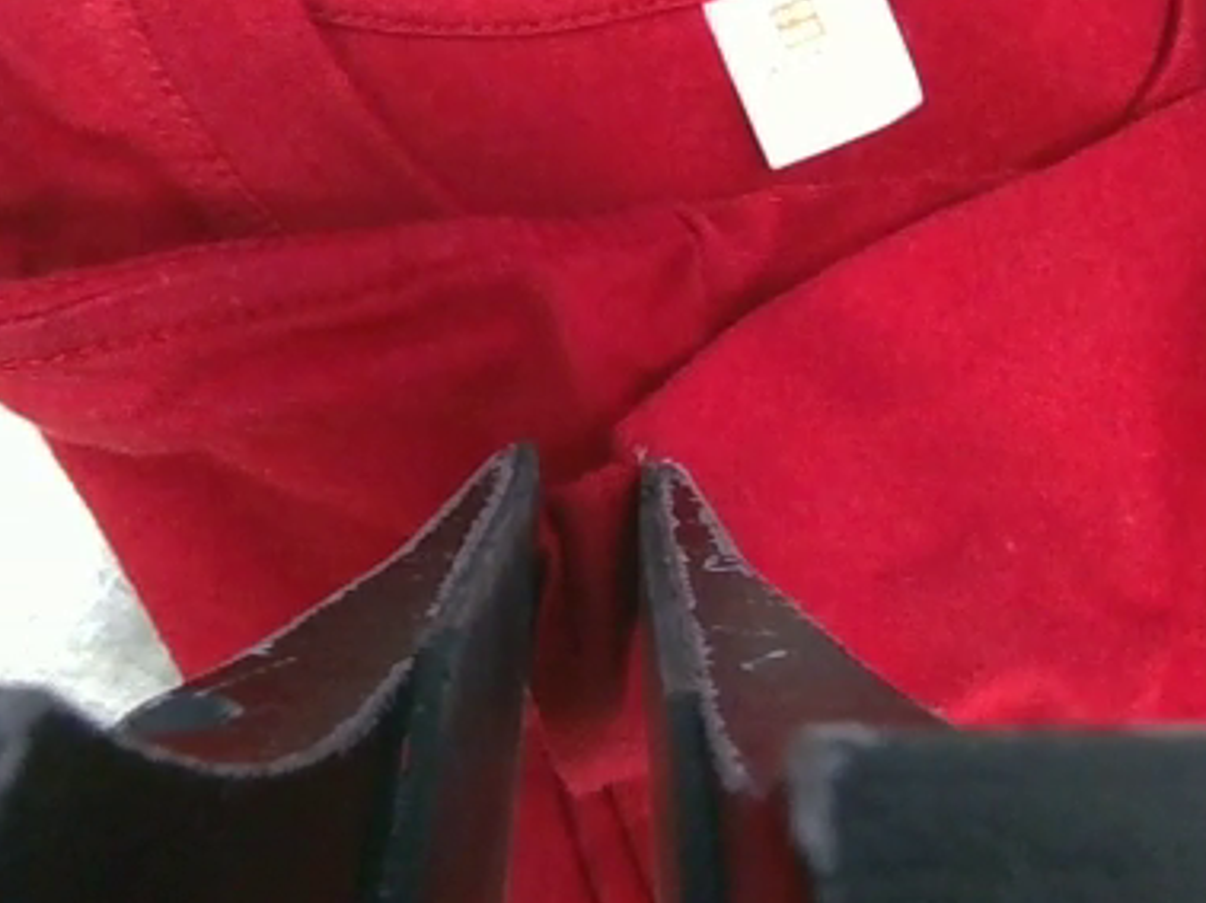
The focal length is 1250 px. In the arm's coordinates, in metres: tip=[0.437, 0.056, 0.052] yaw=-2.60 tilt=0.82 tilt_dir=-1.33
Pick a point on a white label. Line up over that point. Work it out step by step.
White label: pixel (815, 49)
Spot straight below the gripper: (568, 469)
Offset right in the image ≈ 0.038 m
Offset up in the image ≈ 0.054 m
Image right, in the arm's axes = (cos(yaw), sin(yaw)) = (cos(-2.60), sin(-2.60)) = (-0.857, -0.516)
Image up, in the arm's axes = (-sin(yaw), cos(yaw)) = (0.516, -0.857)
Move = offset right × image right + offset up × image up = 0.038 × (-0.857, -0.516) + 0.054 × (0.516, -0.857) = (-0.005, -0.066) m
Target = tip + move = (0.437, 0.056) + (-0.005, -0.066) = (0.432, -0.010) m
Distance to move = √((-0.005)² + (-0.066)²) = 0.066 m
Lined up before the move (within 0.02 m)? 0.066 ≥ 0.02, so no
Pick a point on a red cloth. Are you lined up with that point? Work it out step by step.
Red cloth: pixel (1169, 378)
Spot straight below the gripper: (568, 469)
Offset right in the image ≈ 0.093 m
Offset up in the image ≈ 0.008 m
Image right, in the arm's axes = (cos(yaw), sin(yaw)) = (cos(-2.60), sin(-2.60)) = (-0.857, -0.516)
Image up, in the arm's axes = (-sin(yaw), cos(yaw)) = (0.516, -0.857)
Move = offset right × image right + offset up × image up = 0.093 × (-0.857, -0.516) + 0.008 × (0.516, -0.857) = (-0.076, -0.055) m
Target = tip + move = (0.437, 0.056) + (-0.076, -0.055) = (0.361, 0.001) m
Distance to move = √((-0.076)² + (-0.055)²) = 0.094 m
Lined up (within 0.02 m)? 0.094 ≥ 0.02, so no
